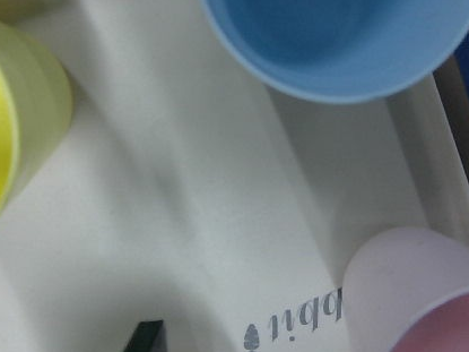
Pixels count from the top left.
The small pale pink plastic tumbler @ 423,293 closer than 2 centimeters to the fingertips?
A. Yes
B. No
B
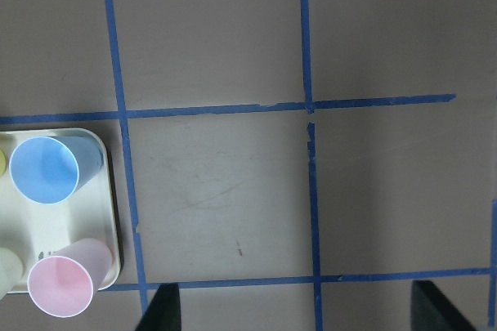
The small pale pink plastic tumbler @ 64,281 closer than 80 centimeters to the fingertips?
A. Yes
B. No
A
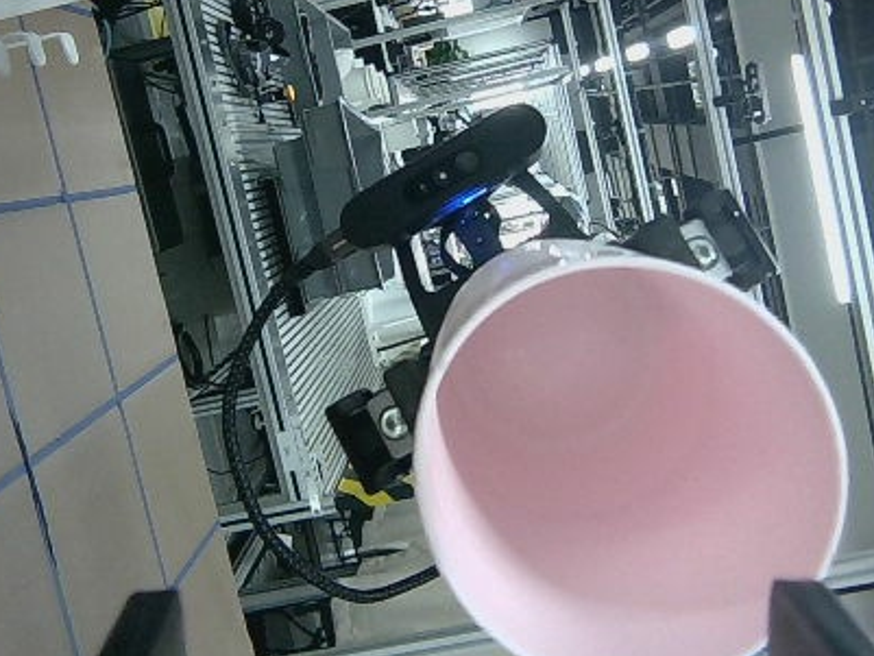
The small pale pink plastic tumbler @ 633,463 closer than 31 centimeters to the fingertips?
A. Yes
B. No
A
